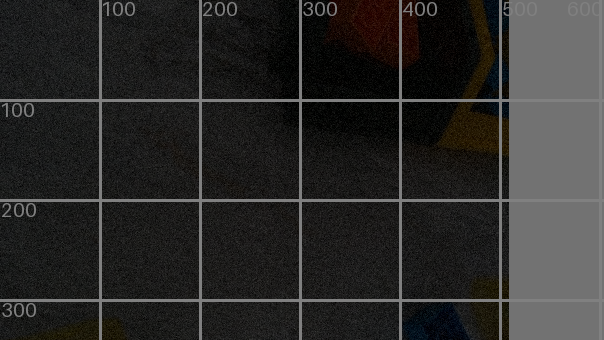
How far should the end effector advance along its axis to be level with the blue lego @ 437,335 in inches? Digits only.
4.4
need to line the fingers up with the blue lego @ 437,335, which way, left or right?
right
